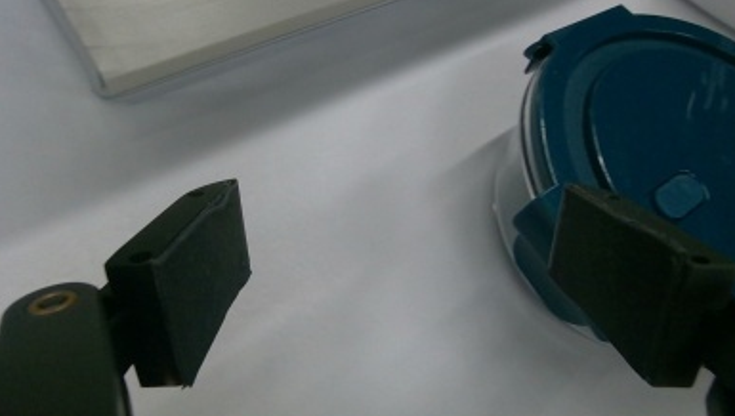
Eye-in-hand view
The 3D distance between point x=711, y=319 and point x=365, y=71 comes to 7 in.
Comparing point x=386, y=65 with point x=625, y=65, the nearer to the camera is point x=625, y=65.
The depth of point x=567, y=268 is 4 in.
